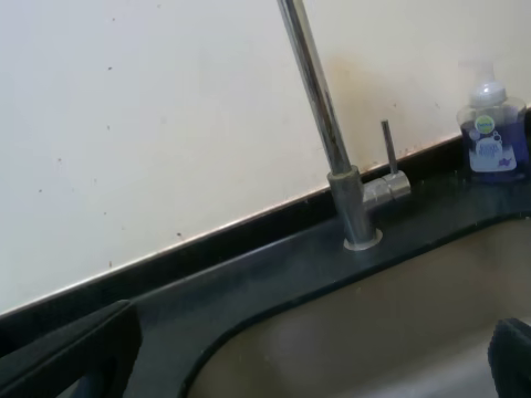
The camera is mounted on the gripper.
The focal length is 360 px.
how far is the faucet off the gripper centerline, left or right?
Right 5 cm

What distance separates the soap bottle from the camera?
45 cm

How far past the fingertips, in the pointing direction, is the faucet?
30 cm

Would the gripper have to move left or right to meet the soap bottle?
Right

